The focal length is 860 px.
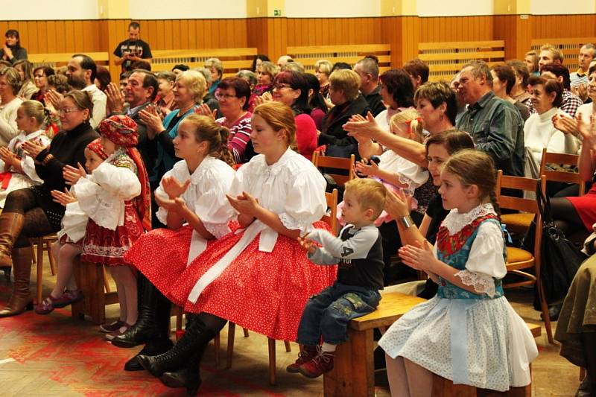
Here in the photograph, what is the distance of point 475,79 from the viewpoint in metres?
5.24

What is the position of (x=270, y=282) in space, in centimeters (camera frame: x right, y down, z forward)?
(-12, 38, 389)

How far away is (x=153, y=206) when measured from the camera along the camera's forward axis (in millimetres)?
5773

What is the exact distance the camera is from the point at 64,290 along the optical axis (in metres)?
5.15

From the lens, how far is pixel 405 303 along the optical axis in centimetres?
372

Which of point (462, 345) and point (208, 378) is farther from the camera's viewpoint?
point (208, 378)

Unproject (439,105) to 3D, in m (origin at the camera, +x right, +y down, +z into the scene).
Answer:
(0.75, -0.49, 4.55)

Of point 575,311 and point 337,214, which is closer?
point 575,311

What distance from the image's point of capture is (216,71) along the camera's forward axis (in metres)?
10.5

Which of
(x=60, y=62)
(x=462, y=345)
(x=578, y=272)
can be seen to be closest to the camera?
(x=462, y=345)

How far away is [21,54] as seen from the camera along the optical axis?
1291 centimetres

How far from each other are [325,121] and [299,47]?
9477 mm

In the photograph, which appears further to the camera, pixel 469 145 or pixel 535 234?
pixel 535 234

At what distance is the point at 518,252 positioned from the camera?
4598mm

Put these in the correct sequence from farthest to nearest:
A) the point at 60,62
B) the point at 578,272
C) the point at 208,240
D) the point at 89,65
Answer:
the point at 60,62, the point at 89,65, the point at 208,240, the point at 578,272

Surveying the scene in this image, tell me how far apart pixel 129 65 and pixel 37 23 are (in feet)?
9.42

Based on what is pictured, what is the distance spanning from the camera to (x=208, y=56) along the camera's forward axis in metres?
14.9

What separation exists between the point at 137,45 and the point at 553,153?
946 cm

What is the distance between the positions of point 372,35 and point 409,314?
13.7m

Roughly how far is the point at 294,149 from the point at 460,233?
141cm

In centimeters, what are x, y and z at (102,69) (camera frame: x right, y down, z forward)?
(-200, -132, 878)

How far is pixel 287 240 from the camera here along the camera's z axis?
402cm

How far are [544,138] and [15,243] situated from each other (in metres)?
3.59
